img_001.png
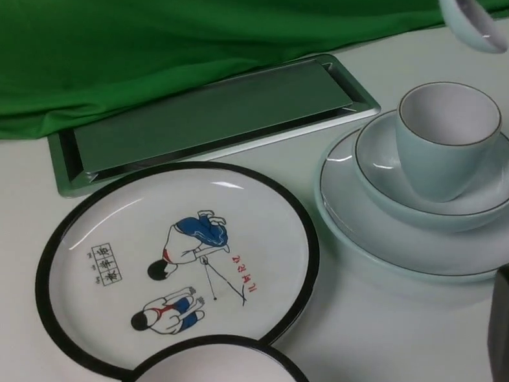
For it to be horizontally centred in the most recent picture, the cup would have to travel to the left.
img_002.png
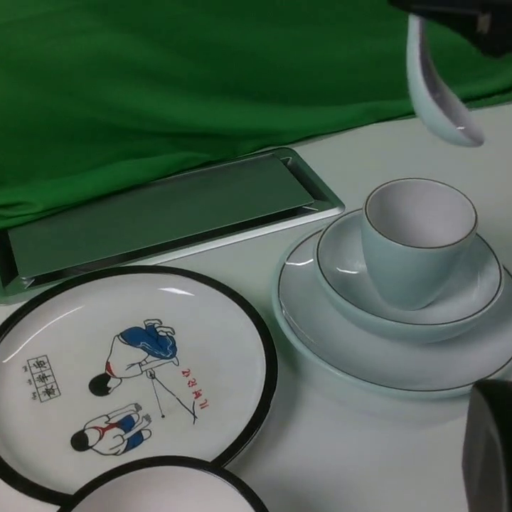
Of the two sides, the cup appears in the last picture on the right.
